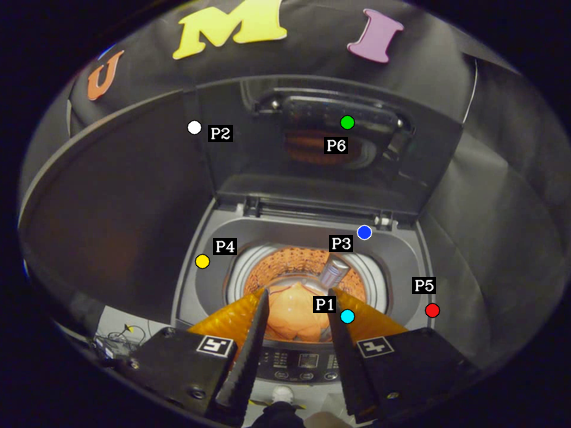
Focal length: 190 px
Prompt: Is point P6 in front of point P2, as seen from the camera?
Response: yep

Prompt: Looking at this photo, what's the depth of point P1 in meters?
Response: 0.10 meters

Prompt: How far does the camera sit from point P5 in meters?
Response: 0.18 meters

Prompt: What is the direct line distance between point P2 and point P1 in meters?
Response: 0.30 meters

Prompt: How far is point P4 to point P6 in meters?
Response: 0.28 meters

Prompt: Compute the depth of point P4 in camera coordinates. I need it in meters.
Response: 0.24 meters

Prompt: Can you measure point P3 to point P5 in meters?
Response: 0.18 meters

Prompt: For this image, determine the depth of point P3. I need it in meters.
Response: 0.27 meters

